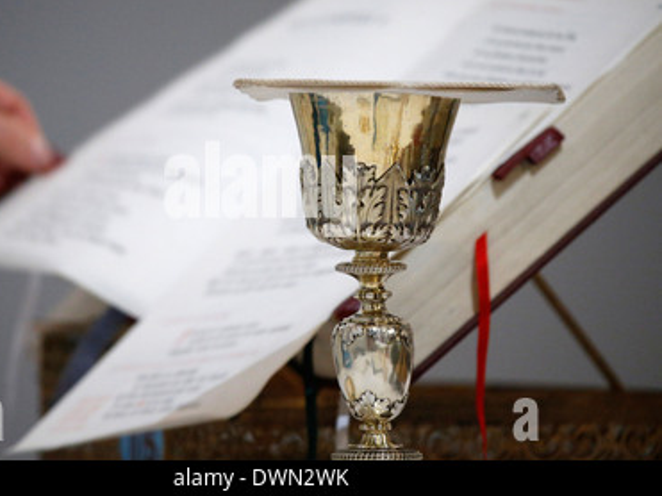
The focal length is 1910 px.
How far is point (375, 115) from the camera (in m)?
0.926
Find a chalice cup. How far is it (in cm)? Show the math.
Location: (375, 216)
Edge pixels: (368, 459), (379, 84)
Span in the image = sqrt((379 - 368)^2 + (459 - 84)^2) = 375 px
Physical span ≈ 18.3 cm
Depth = focal length * physical span / span in the image = 1910 * 18.3 / 375 = 93.2 cm
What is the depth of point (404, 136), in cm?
92.9
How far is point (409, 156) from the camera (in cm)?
93.2
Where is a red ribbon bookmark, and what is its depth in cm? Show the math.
Location: (482, 334)
Edge pixels: (484, 232), (484, 459)
Span in the image = 459 - 232 = 227 px
Physical span ≈ 12.3 cm
Depth = focal length * physical span / span in the image = 1910 * 12.3 / 227 = 103.5 cm
